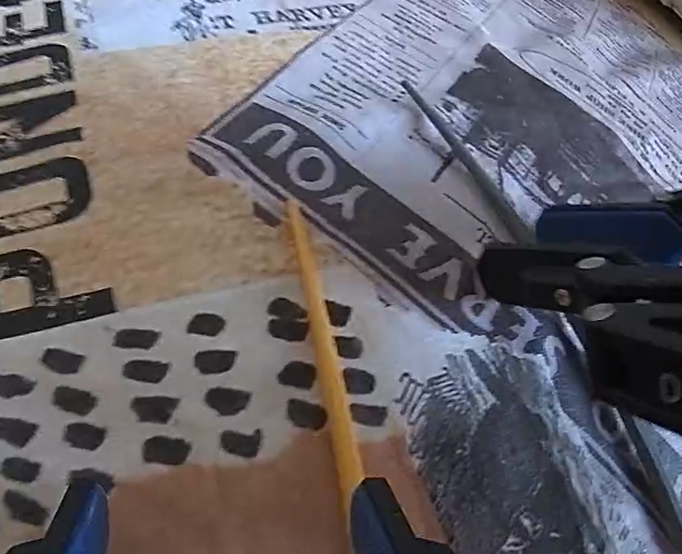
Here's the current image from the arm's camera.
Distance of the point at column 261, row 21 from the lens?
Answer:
22.1 centimetres
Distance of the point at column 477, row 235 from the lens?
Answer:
18.6 centimetres
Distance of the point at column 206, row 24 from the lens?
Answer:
21.3 centimetres
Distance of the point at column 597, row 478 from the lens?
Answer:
15.6 centimetres
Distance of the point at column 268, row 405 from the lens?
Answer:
14.3 centimetres
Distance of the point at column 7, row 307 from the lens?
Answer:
13.9 centimetres
